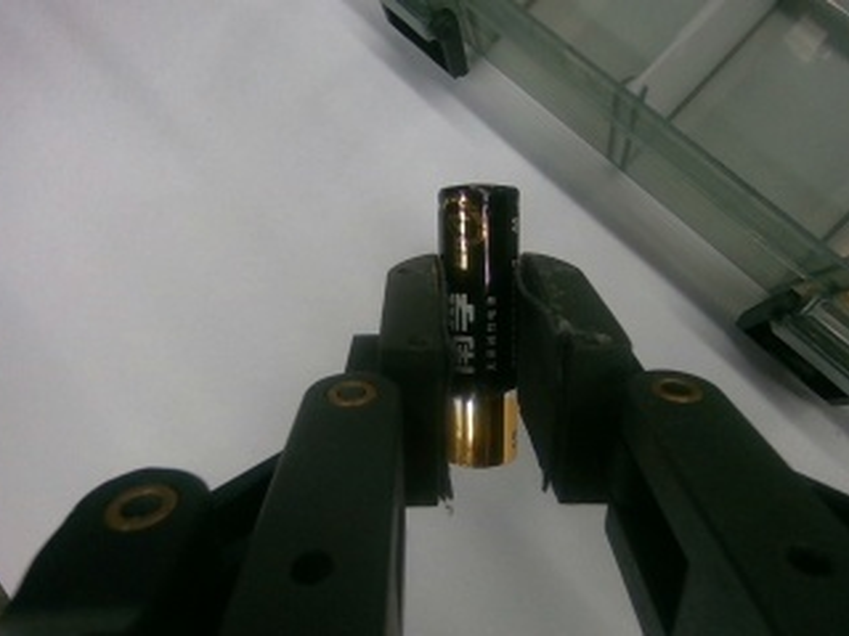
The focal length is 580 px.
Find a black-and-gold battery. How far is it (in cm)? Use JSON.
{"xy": [478, 208], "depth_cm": 8.5}
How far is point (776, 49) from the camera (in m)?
0.136
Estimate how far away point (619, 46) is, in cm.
14.6
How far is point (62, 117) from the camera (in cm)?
18.6
